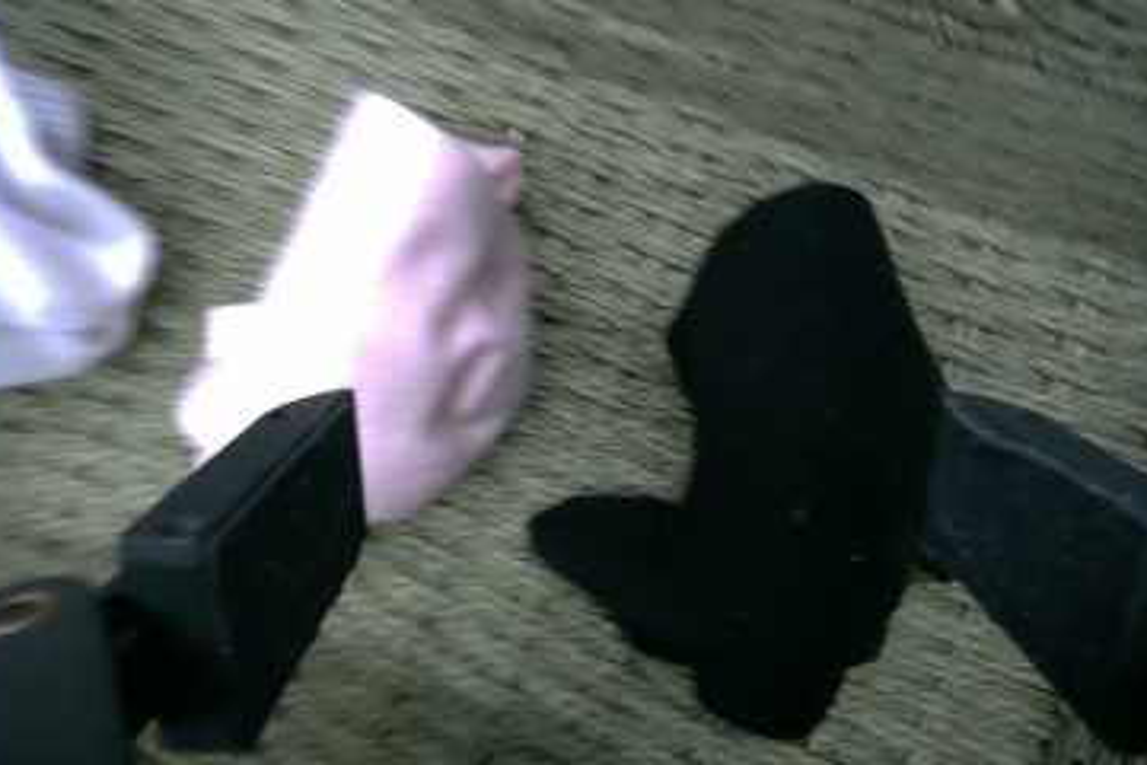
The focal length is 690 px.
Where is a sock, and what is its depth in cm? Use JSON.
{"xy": [387, 313], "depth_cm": 13.5}
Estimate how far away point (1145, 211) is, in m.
0.181
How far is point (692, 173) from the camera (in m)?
0.187
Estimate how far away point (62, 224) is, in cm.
15.7
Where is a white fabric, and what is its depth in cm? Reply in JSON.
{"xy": [33, 253], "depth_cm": 15.2}
